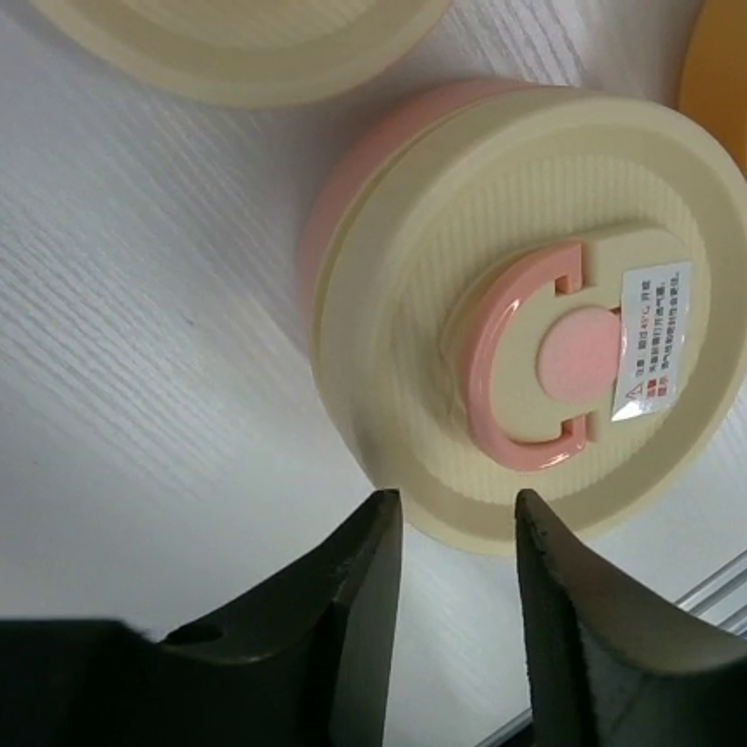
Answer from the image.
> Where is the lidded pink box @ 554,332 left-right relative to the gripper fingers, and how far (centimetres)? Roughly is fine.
About 2 cm to the right, I think.
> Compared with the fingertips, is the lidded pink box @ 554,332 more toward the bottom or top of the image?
The lidded pink box @ 554,332 is nearer the top of the image than the fingertips.
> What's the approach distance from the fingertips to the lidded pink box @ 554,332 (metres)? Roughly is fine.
0.03 m.
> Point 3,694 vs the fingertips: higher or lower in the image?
Point 3,694 is lower in the image.
